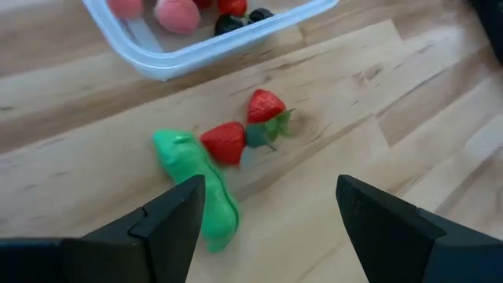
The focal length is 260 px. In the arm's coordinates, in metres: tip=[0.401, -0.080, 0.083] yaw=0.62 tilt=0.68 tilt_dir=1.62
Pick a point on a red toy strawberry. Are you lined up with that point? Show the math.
Red toy strawberry: at (222, 140)
Going straight down, the gripper lands at: (226, 192)
Gap right in the picture ~ -0.004 m
Gap up in the picture ~ 0.036 m
Picture right, in the arm's axes = (cos(yaw), sin(yaw)) = (cos(0.62), sin(0.62)) = (0.814, 0.581)
Picture up, in the arm's axes = (-sin(yaw), cos(yaw)) = (-0.581, 0.814)
Move = gap right * picture right + gap up * picture up = -0.004 * (0.814, 0.581) + 0.036 * (-0.581, 0.814) = (-0.024, 0.027) m
Goal = tip + move = (0.401, -0.080) + (-0.024, 0.027) = (0.377, -0.053) m
Distance to move = sqrt((-0.024)**2 + 0.027**2) = 0.036 m
Lined up (within 0.02 m)? 0.036 >= 0.02, so no
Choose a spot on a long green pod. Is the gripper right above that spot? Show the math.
Long green pod: at (184, 157)
Going straight down, the gripper lands at: (226, 192)
Gap right in the picture ~ -0.030 m
Gap up in the picture ~ 0.021 m
Picture right, in the arm's axes = (cos(yaw), sin(yaw)) = (cos(0.62), sin(0.62)) = (0.814, 0.581)
Picture up, in the arm's axes = (-sin(yaw), cos(yaw)) = (-0.581, 0.814)
Move = gap right * picture right + gap up * picture up = -0.030 * (0.814, 0.581) + 0.021 * (-0.581, 0.814) = (-0.037, 0.000) m
Goal = tip + move = (0.401, -0.080) + (-0.037, 0.000) = (0.364, -0.080) m
Distance to move = sqrt((-0.037)**2 + 0.000**2) = 0.037 m
Lined up (within 0.02 m)? 0.037 >= 0.02, so no
